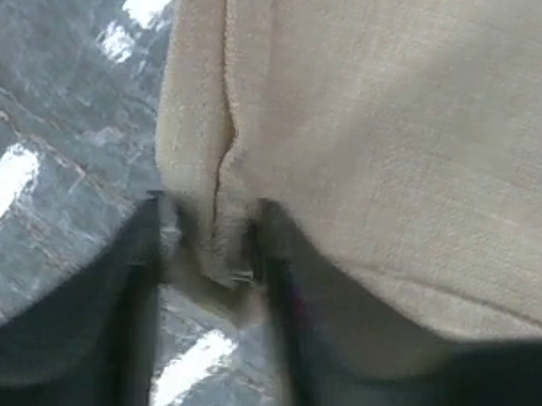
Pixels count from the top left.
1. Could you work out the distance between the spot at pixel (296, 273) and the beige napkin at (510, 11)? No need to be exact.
9 cm.
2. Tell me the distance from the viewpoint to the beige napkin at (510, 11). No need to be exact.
15 cm.
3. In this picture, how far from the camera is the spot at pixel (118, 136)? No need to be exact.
19 cm.
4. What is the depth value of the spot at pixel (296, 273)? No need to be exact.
10 cm.
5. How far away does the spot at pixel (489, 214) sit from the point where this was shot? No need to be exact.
17 cm.
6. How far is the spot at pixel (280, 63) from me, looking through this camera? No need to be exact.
17 cm.
